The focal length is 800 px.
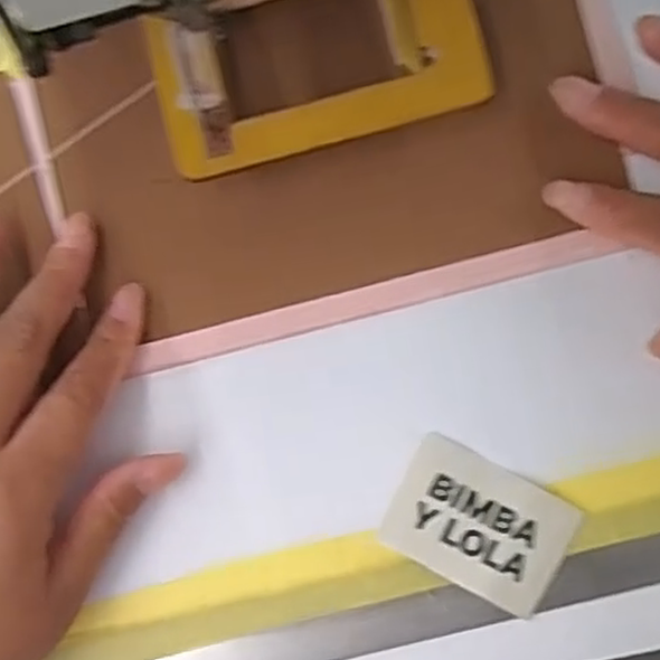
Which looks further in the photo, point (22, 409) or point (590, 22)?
point (590, 22)

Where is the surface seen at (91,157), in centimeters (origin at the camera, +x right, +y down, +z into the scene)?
(-8.4, -5.9, 28.9)

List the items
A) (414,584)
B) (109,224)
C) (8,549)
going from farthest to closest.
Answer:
(109,224)
(414,584)
(8,549)

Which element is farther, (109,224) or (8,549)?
(109,224)

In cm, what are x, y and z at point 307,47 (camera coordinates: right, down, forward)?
(-0.8, -9.8, 29.9)

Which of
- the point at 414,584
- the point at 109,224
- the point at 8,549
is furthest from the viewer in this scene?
the point at 109,224

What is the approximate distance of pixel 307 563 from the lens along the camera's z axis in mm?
266

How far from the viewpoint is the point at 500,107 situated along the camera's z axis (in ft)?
0.948

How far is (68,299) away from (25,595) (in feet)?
0.318

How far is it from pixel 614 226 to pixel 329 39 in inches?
4.67

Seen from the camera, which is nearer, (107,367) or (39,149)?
(107,367)

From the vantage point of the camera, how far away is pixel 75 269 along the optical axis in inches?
10.76

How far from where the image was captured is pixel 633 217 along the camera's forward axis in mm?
265

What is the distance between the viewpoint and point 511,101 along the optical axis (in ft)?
0.949

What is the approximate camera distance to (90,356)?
0.263 m

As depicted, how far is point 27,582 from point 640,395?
0.211m

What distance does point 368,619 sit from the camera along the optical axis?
0.266 metres

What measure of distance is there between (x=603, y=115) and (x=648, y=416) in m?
0.101

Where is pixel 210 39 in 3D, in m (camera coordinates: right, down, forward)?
(-0.041, -0.097, 0.289)

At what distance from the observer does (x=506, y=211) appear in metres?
0.284

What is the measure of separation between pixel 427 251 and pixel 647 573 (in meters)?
0.131

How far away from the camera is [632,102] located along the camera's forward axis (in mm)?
275

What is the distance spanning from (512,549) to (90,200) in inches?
7.40
